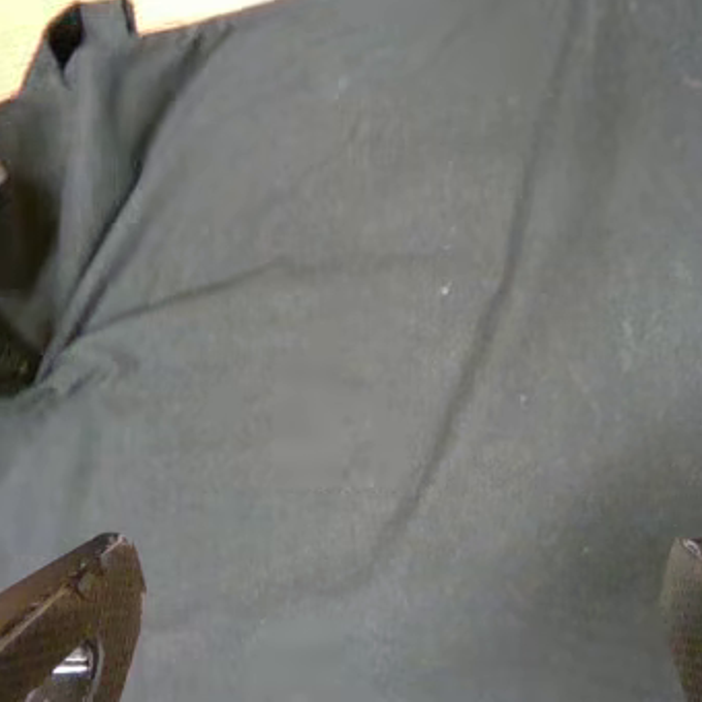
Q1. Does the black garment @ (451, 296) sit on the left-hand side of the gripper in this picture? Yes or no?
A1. No

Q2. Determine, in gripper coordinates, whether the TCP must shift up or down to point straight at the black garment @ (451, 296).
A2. down

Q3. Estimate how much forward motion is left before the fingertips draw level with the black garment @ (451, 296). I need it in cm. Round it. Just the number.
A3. 21

